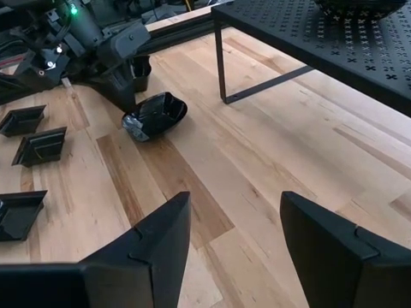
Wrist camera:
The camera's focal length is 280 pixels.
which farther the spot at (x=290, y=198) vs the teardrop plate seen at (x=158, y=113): The teardrop plate seen at (x=158, y=113)
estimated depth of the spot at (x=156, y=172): 33.7 centimeters
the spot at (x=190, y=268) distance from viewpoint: 24.5 centimeters
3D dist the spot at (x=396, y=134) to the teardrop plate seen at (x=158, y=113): 29.9 centimeters
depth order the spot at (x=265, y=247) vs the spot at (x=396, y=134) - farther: The spot at (x=396, y=134)
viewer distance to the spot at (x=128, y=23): 29.8 centimeters
